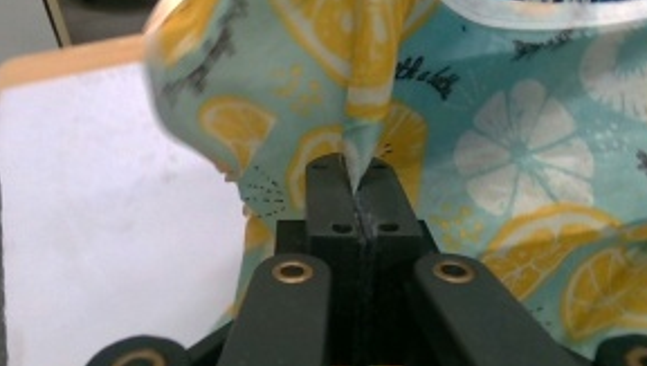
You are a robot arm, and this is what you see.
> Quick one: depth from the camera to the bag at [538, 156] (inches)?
5.5 inches.
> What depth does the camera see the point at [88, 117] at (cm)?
It's about 42.0 centimetres away.
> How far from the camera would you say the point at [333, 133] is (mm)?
The point at [333, 133] sits about 105 millimetres away.
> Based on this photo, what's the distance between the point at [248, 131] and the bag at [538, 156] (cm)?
Around 8.3 centimetres.
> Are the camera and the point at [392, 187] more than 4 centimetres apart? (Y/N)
Y
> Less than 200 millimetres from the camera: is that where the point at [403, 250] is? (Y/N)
Y
